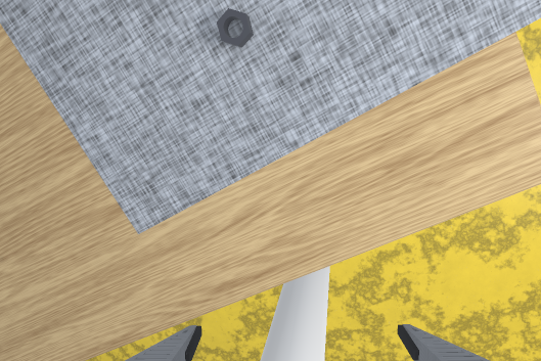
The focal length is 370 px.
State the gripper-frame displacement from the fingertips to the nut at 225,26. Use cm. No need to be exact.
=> Left: 5 centimeters; up: 18 centimeters; forward: 18 centimeters
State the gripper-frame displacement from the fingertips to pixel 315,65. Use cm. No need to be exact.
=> Right: 2 centimeters; up: 14 centimeters; forward: 19 centimeters
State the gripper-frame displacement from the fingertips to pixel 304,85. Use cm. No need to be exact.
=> Right: 1 centimeter; up: 13 centimeters; forward: 19 centimeters
